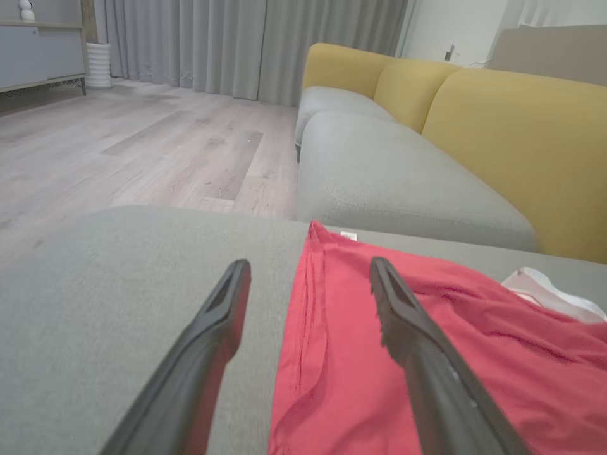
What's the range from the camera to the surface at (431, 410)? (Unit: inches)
2.3
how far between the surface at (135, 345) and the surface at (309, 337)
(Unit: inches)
5.8
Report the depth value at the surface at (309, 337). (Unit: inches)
10.8
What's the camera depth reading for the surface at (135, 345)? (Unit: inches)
10.1
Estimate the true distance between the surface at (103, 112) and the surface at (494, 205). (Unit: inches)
100.9
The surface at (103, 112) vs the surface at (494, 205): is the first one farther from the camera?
Yes
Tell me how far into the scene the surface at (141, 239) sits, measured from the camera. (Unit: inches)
15.5
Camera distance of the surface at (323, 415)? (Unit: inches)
8.4
